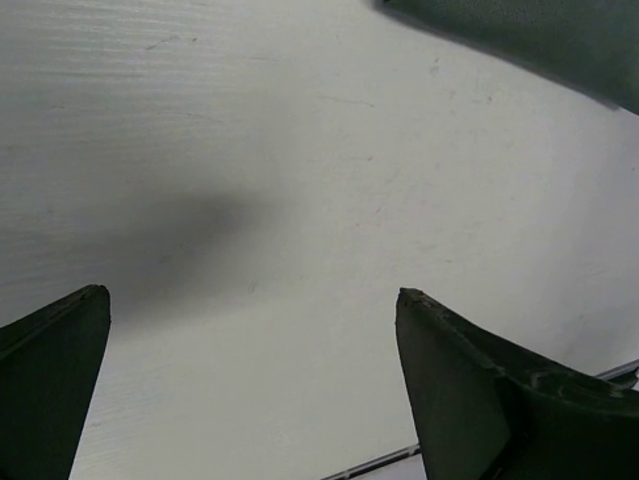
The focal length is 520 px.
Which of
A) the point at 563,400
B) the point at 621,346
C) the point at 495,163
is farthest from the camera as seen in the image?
the point at 621,346

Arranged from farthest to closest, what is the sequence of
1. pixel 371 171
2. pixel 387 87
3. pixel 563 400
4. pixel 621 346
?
pixel 621 346
pixel 371 171
pixel 387 87
pixel 563 400

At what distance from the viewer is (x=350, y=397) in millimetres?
337

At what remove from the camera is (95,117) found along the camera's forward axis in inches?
6.19

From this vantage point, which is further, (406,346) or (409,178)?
(409,178)

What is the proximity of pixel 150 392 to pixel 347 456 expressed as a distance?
0.197 metres

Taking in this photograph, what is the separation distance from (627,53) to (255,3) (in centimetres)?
18.0

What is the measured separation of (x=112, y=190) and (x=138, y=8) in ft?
0.199

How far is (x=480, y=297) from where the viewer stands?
1.139ft

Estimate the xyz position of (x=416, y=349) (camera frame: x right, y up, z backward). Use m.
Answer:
(0.024, -0.027, -0.132)

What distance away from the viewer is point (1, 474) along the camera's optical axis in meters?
0.087

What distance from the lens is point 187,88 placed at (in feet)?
0.551

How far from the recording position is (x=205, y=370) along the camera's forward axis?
25.2 cm

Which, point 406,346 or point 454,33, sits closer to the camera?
point 406,346

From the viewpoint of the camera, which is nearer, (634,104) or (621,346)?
(634,104)

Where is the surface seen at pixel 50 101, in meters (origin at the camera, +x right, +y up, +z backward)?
(-0.081, 0.042, -0.148)

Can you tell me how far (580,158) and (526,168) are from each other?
0.146 ft

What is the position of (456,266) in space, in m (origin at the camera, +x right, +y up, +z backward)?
(0.080, -0.015, -0.311)

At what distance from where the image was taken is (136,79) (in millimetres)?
158

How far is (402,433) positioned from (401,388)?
0.065 m

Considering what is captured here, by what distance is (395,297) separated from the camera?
0.977 feet

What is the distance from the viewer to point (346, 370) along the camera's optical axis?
316mm

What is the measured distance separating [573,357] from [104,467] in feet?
1.382
